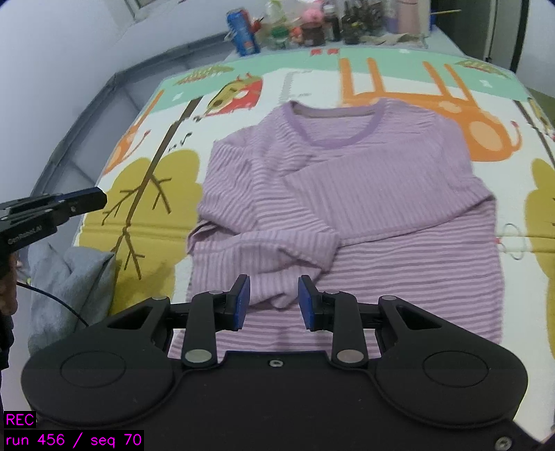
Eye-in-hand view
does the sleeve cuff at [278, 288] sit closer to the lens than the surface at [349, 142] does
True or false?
true
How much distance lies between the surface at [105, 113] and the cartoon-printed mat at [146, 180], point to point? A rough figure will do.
around 154 cm
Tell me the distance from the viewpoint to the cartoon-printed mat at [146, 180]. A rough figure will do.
around 48 cm
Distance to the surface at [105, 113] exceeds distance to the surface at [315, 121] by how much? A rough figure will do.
around 104 cm
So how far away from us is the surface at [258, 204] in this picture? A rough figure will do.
around 32 cm
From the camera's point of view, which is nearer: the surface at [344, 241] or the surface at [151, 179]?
the surface at [344, 241]
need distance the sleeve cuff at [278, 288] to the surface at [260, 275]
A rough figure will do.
around 3 cm
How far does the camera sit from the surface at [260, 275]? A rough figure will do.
around 28 cm
